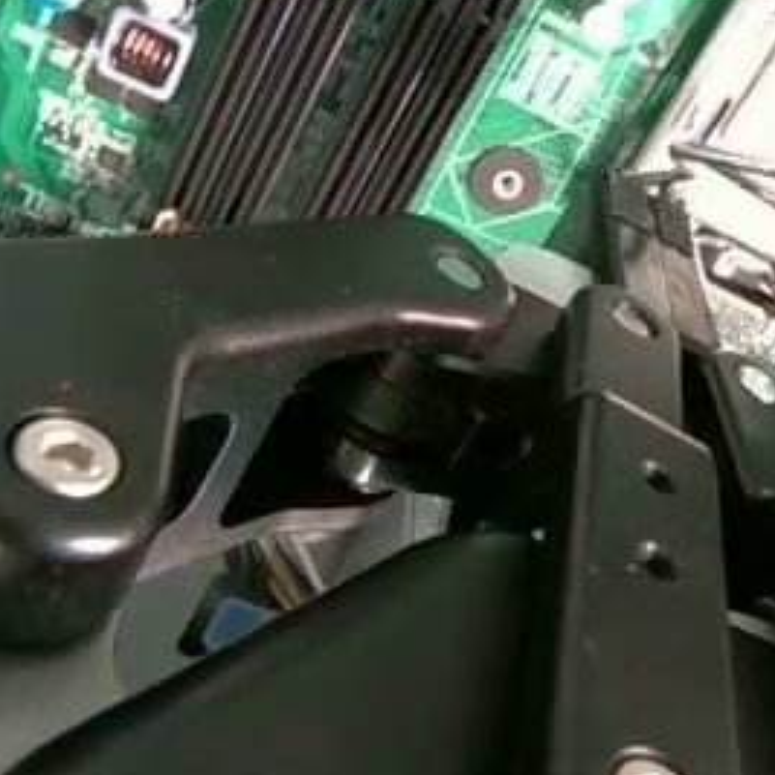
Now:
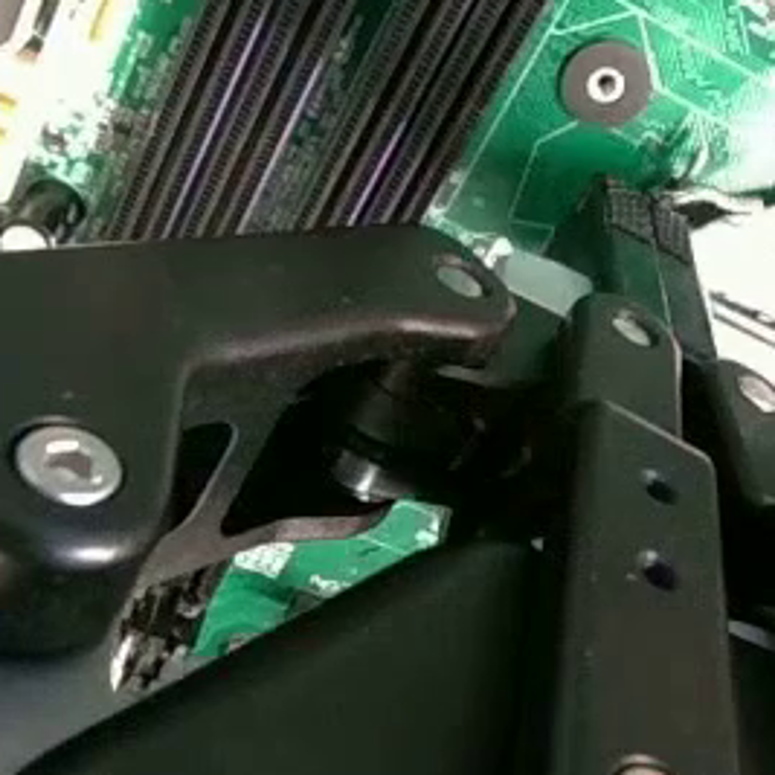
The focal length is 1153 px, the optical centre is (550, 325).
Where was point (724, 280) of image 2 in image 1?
out of view
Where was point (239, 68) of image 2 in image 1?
out of view
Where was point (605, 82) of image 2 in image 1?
out of view
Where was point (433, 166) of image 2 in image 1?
out of view
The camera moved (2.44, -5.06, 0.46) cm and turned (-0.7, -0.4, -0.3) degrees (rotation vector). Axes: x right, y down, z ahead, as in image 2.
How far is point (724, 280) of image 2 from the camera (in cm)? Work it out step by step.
In image 1: out of view, so can't triangulate
Depth by eye ≈ 16.1 cm
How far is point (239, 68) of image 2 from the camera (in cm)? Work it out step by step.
In image 1: out of view, so can't triangulate
Depth by eye ≈ 14.1 cm
